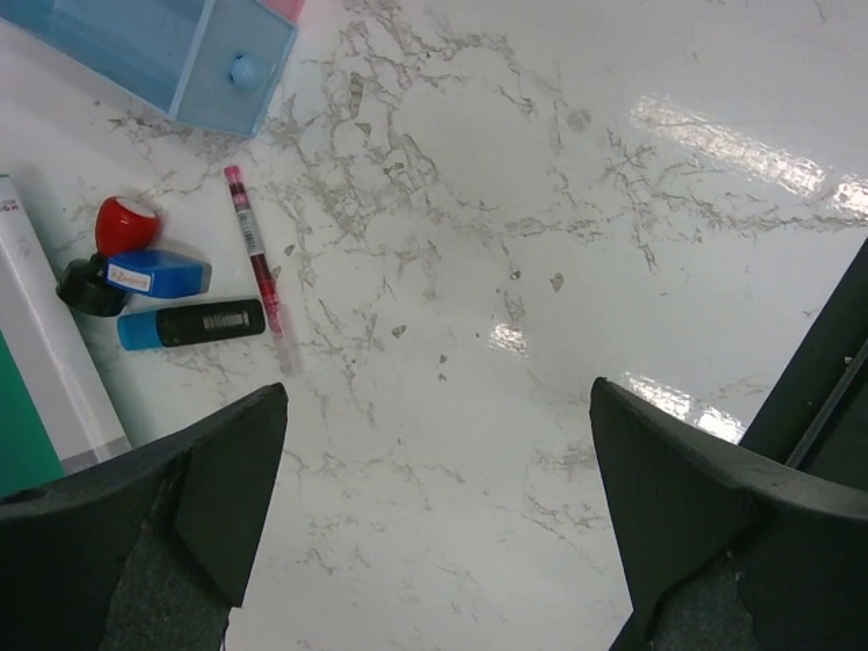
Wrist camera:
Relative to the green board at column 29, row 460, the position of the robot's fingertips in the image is higher.
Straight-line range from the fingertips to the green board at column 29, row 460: 14.7 inches.
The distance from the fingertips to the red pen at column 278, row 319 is 9.0 inches.
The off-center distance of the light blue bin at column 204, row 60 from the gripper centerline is 4.7 inches to the left.
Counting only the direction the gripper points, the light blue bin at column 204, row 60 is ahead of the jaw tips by 7.6 inches.
